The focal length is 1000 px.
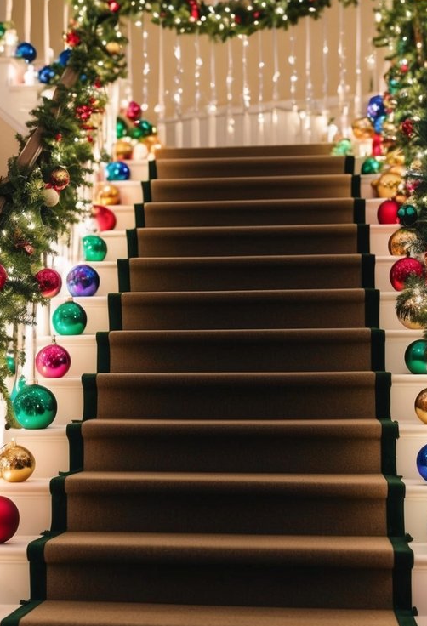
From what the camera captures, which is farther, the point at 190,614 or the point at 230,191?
the point at 230,191

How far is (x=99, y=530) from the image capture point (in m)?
3.56

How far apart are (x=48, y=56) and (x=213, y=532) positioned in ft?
11.5

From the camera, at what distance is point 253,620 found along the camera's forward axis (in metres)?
3.09

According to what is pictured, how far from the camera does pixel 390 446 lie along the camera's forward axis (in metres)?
3.71

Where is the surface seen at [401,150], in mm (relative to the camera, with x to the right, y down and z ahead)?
(967, -840, 5147)

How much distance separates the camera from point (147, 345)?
4.30m

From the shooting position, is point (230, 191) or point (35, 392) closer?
point (35, 392)

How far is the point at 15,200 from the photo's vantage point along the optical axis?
3.87m

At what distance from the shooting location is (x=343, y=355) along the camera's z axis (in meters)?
4.15

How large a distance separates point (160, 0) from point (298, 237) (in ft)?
6.47

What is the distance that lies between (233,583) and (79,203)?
245cm

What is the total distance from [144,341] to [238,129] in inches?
137

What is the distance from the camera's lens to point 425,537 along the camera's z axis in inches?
137

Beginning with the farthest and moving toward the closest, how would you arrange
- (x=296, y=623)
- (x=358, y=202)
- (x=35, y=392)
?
(x=358, y=202)
(x=35, y=392)
(x=296, y=623)

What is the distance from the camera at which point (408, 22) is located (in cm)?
544

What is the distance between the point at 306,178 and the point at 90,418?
2070 millimetres

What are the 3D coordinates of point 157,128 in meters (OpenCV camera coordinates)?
(-0.38, -1.26, 6.77)

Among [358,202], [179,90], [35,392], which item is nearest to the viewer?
[35,392]

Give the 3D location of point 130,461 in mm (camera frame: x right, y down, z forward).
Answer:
(-312, 555, 3795)

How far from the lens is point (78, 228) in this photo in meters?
5.09

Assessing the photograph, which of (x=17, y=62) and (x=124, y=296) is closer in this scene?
(x=124, y=296)

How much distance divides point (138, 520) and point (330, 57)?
17.4 ft
